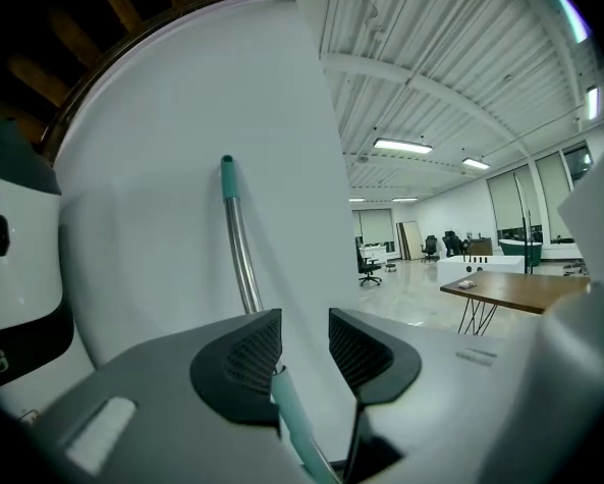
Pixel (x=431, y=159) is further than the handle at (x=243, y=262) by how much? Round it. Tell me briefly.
102 inches, approximately.

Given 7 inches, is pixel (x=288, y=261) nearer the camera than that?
No.

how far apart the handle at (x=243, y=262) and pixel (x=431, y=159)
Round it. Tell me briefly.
Roughly 181 inches.

